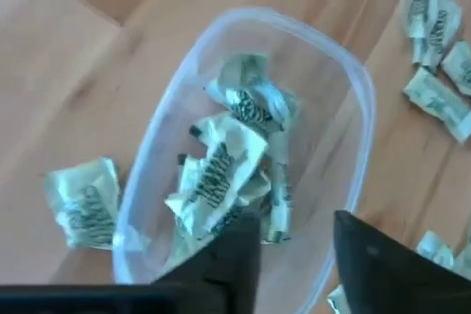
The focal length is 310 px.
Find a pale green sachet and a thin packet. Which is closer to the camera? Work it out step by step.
Pale green sachet: pixel (462, 67), depth ≈ 22.9 cm
Thin packet: pixel (80, 185), depth ≈ 15.5 cm
Comparison: 15.5 < 22.9
Closer to the camera: thin packet
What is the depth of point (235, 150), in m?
0.162
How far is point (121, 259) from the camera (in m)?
0.159
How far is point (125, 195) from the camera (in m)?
0.161
